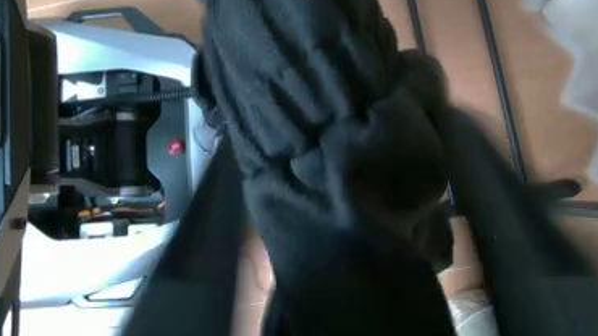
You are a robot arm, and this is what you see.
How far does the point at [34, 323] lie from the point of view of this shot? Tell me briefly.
Its depth is about 1.236 meters.
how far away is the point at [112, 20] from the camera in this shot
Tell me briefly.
It's about 1.136 meters away.
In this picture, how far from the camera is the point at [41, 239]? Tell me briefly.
Approximately 1.076 meters.
